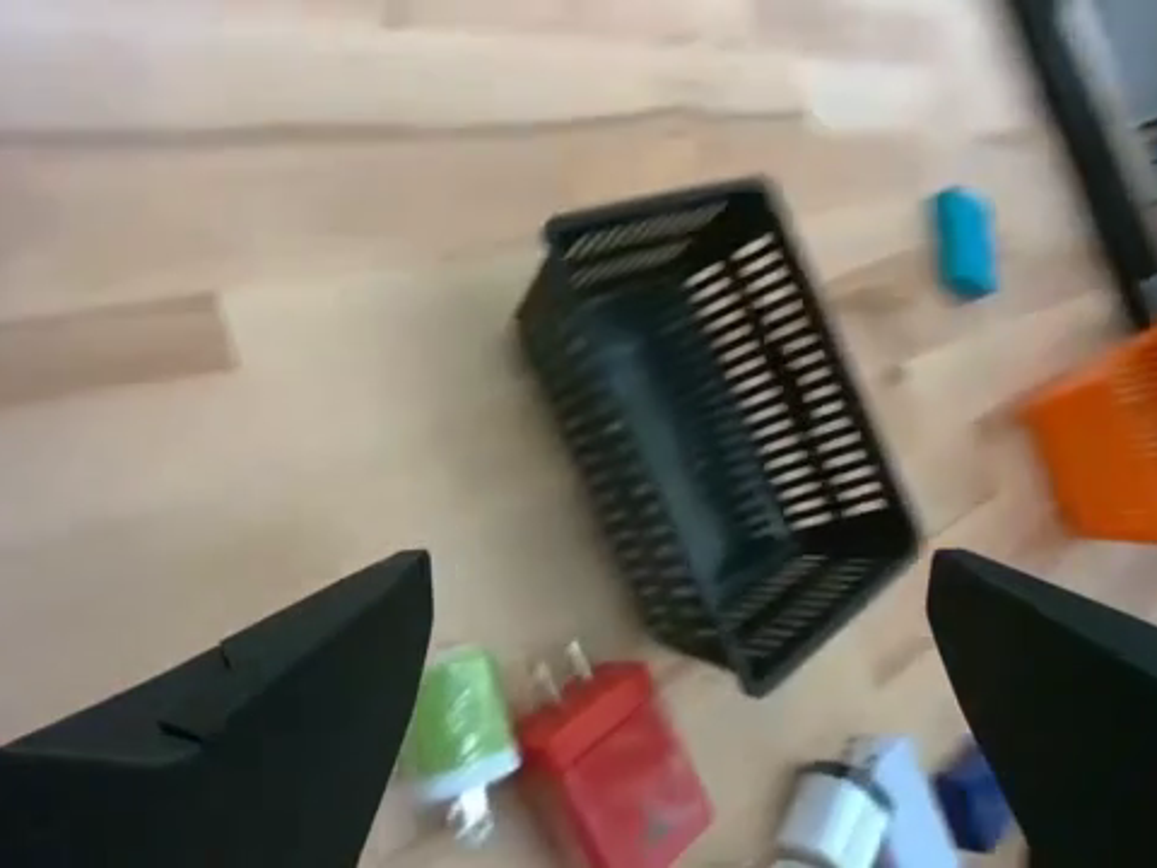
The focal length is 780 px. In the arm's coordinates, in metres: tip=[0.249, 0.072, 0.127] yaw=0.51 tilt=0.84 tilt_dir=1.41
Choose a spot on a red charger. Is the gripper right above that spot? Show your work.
Red charger: at (618, 794)
Going straight down, the gripper lands at: (368, 622)
Offset right in the picture ≈ 0.068 m
Offset up in the picture ≈ -0.049 m
Picture right, in the arm's axes = (cos(yaw), sin(yaw)) = (cos(0.51), sin(0.51)) = (0.873, 0.488)
Picture up, in the arm's axes = (-sin(yaw), cos(yaw)) = (-0.488, 0.873)
Move = offset right · picture right + offset up · picture up = 0.068 · (0.873, 0.488) + (-0.049) · (-0.488, 0.873) = (0.083, -0.010) m
Target = tip + move = (0.249, 0.072) + (0.083, -0.010) = (0.332, 0.062) m
Distance to move = √(0.083² + (-0.010)²) = 0.084 m
Lined up (within 0.02 m)? 0.084 ≥ 0.02, so no
